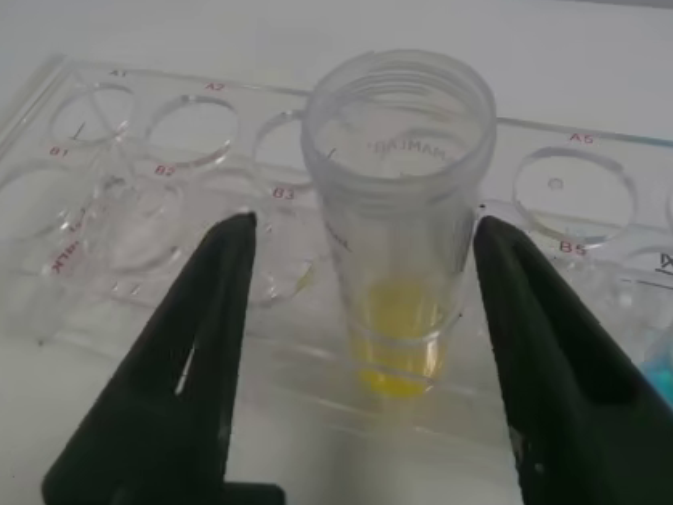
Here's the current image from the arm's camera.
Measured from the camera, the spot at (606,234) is 21.5 cm away.
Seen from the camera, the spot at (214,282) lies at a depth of 10.8 cm.
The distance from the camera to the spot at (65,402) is 18.8 cm.
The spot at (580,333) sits 9.8 cm from the camera.
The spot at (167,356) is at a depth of 9.2 cm.
